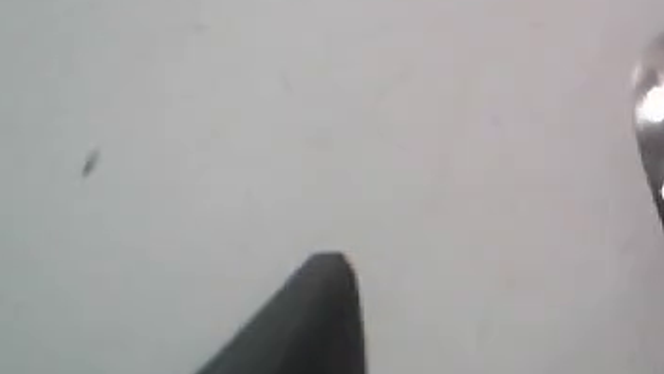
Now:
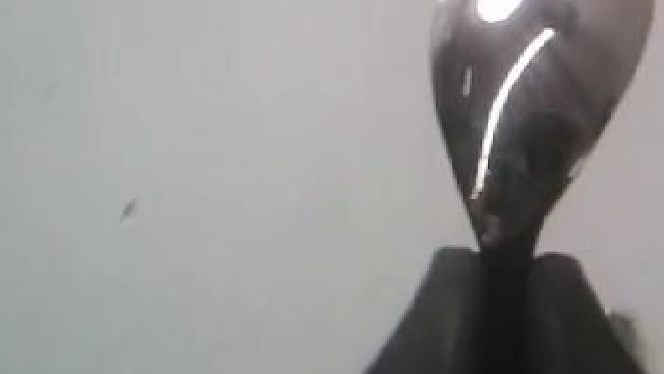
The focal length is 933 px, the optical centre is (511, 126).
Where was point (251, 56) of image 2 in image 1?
out of view
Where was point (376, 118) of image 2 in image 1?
out of view
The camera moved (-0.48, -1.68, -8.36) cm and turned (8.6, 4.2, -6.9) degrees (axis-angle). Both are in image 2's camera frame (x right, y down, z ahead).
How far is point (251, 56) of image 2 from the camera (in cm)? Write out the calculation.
Match in image 1: out of view, so can't triangulate
Depth by eye ≈ 31.3 cm
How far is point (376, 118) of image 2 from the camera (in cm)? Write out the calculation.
Match in image 1: out of view, so can't triangulate
Depth by eye ≈ 30.7 cm
